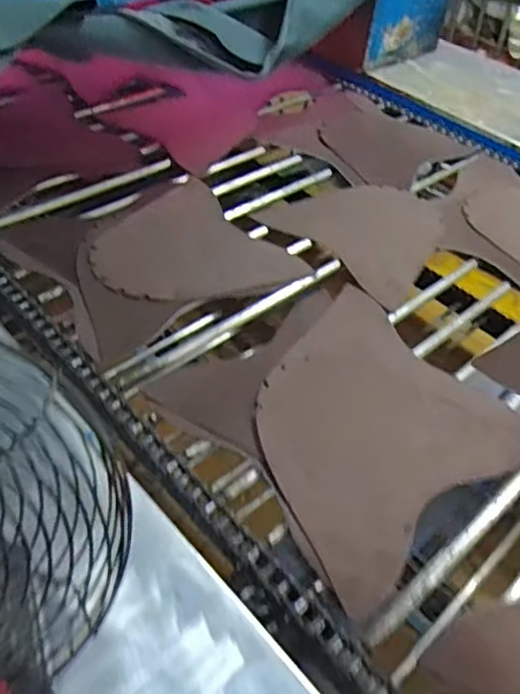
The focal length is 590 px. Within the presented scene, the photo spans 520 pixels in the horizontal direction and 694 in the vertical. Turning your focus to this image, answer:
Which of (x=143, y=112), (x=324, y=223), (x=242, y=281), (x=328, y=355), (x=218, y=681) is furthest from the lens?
(x=143, y=112)

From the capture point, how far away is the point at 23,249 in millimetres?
773

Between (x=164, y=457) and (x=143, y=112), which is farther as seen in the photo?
(x=143, y=112)

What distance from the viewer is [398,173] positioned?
0.986m

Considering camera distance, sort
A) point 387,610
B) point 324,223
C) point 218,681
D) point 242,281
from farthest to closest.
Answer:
point 324,223 → point 242,281 → point 387,610 → point 218,681

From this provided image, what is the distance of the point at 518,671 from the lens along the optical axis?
0.447m

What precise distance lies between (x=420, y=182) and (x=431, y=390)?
0.453 meters

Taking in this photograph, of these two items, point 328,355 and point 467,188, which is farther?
point 467,188

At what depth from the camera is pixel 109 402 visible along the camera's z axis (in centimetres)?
60.9

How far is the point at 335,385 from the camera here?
2.093 ft

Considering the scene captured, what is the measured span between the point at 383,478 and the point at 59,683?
0.317 m

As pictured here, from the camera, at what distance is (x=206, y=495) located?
546mm

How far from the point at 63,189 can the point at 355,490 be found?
61.5 centimetres

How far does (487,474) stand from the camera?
0.582 meters

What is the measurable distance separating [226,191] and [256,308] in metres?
0.265

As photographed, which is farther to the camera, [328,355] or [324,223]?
[324,223]

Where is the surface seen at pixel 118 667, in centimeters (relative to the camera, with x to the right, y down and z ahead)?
(-10.1, 22.8, 42.0)

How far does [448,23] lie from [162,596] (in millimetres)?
1746

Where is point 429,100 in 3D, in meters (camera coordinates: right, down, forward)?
(0.330, -0.478, 1.151)

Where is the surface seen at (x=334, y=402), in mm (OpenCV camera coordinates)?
(78, 59, 623)

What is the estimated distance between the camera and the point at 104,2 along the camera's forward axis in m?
0.784

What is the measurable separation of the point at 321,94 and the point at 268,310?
0.645 meters

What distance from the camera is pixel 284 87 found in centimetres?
114.6
